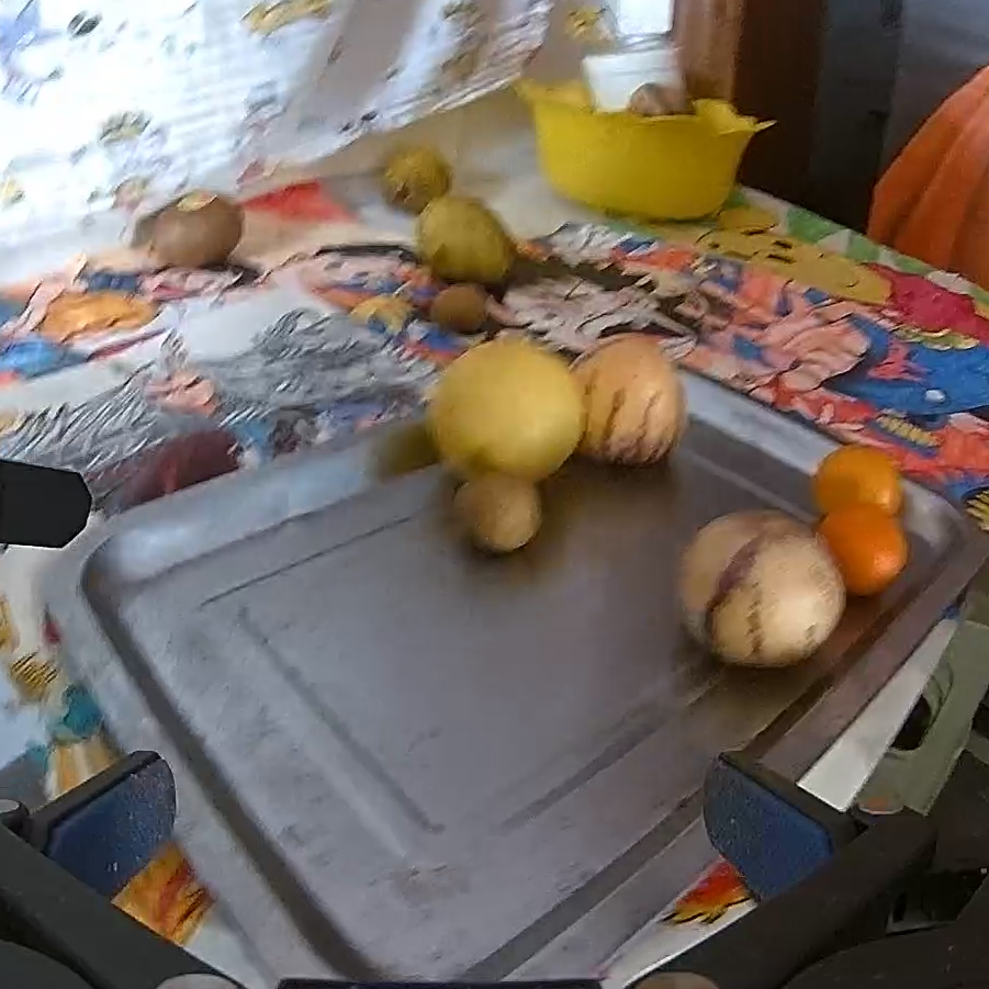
**If this photo were mirrored horizontally, which would appear on the right, the round striped fruit at (760, 587) or the big yellow fruit at (506, 407)?**
the big yellow fruit

**Is the claim 'the round striped fruit at (760, 587) is not on the left side of the photo' correct?**
yes

